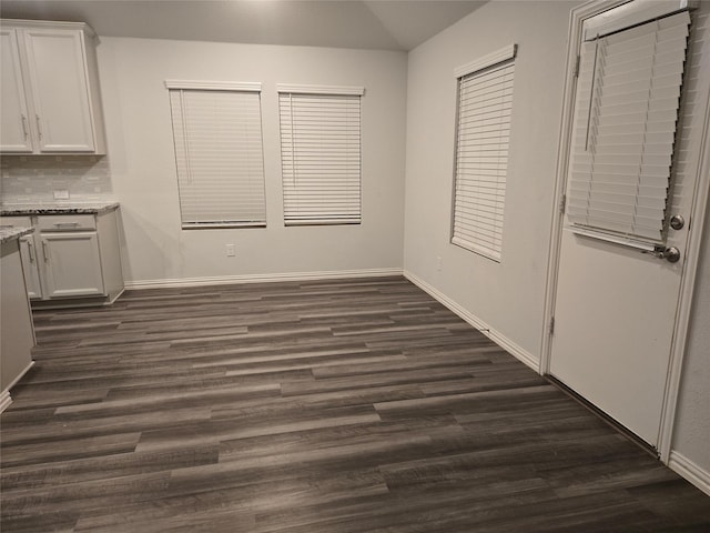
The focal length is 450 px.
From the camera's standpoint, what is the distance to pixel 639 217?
6.98 ft

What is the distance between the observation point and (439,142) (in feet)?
14.2

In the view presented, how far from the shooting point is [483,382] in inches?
112

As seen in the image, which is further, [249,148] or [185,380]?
[249,148]

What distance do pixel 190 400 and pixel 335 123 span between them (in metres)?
3.40

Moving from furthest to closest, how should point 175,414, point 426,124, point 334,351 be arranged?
1. point 426,124
2. point 334,351
3. point 175,414

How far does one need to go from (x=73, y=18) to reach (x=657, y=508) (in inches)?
208

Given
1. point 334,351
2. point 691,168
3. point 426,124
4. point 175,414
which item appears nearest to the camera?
point 691,168

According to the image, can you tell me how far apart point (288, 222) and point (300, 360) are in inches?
90.4

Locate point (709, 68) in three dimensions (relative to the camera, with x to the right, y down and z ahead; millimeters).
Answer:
(1388, -775, 1779)

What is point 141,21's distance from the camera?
13.1 feet

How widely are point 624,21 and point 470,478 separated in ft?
7.33

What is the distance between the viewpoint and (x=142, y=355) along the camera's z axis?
321cm

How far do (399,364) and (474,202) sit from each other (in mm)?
1561

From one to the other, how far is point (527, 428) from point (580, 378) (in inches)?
20.2

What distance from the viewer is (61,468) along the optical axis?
80.0 inches

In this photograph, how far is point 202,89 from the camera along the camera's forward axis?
4590 millimetres

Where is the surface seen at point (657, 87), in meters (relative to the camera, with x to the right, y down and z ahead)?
(1.33, -0.79, 2.01)

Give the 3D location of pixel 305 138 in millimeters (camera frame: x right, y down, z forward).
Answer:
(-537, -1394, 4941)

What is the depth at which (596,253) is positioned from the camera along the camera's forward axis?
2438 mm

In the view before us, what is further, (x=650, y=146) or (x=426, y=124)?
(x=426, y=124)

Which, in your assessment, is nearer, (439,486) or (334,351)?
(439,486)

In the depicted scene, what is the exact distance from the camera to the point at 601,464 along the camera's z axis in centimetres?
206
